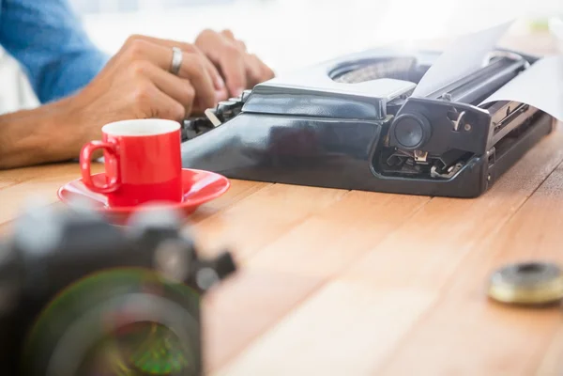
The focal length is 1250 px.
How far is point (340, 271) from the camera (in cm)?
84.9
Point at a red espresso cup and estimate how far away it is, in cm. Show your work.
Position in the image: (137, 162)
Edges: (81, 169), (180, 156)
Size in the image = √((180 − 81)² + (169 − 156)²) = 100 px
Actual size ≈ 7.6 cm
Distance = focal length × actual size / size in the image = 1250 × 7.6 / 100 = 95.0 cm
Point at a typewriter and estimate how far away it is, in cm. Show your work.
Position in the image: (371, 127)
Edges: (182, 135), (554, 121)
Size in the image = √((554 − 182)² + (135 − 121)²) = 372 px
Actual size ≈ 30.4 cm
Distance = focal length × actual size / size in the image = 1250 × 30.4 / 372 = 102.2 cm
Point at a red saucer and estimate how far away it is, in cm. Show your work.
Position in the image: (189, 204)
Edges: (61, 198), (230, 185)
Size in the image = √((230 − 61)² + (198 − 185)²) = 169 px
Actual size ≈ 13.4 cm
Distance = focal length × actual size / size in the image = 1250 × 13.4 / 169 = 99.1 cm
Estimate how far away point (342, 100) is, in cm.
100.7
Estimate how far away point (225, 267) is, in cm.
71.2
